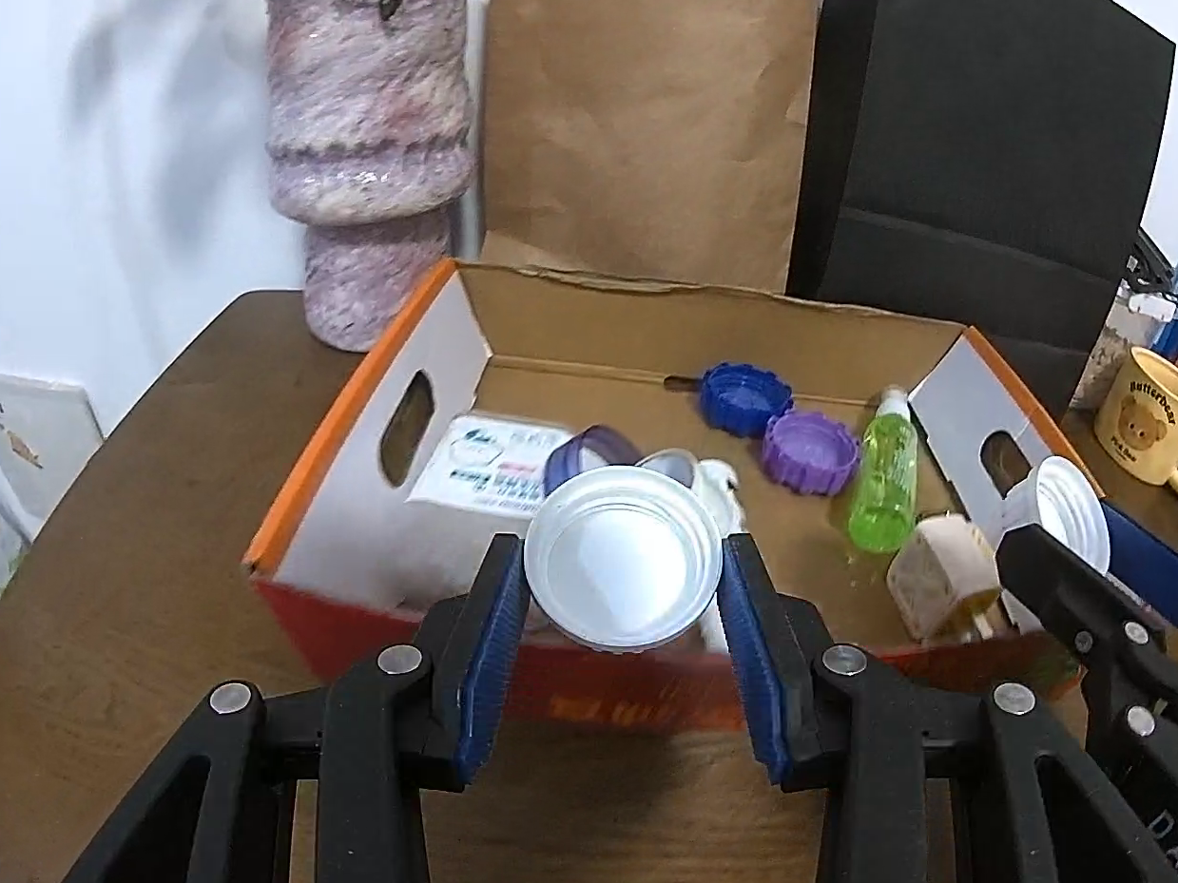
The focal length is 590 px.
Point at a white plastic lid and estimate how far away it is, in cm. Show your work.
Location: (622, 550)
Opposite edges: (524, 558), (721, 558)
Apparent span = 721 - 524 = 197 px
Actual span ≈ 3.8 cm
Depth = focal length * actual span / apparent span = 590 * 3.8 / 197 = 11.4 cm
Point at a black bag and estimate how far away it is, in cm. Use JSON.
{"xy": [986, 105], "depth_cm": 26.2}
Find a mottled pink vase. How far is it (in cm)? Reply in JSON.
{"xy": [368, 91], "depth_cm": 25.0}
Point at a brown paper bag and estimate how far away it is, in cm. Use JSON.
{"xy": [648, 74], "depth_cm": 30.5}
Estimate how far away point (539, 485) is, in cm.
21.3
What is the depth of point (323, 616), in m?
0.139
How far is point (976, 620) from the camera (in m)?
0.194
